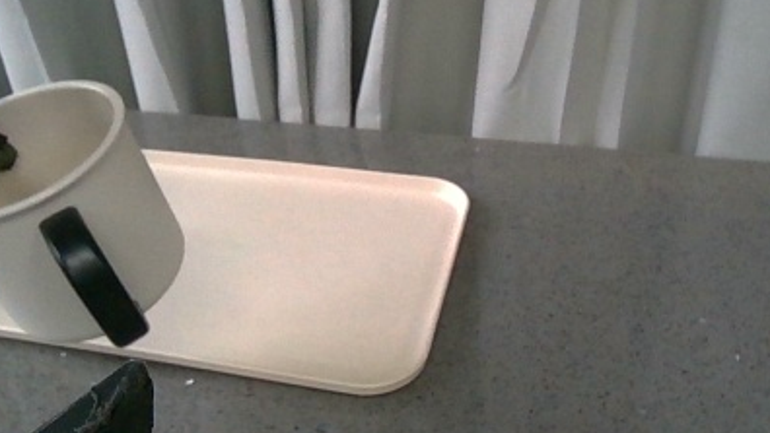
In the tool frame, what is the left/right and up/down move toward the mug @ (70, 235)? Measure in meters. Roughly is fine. left by 0.15; down by 0.09
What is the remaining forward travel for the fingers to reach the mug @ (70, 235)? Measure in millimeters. 188
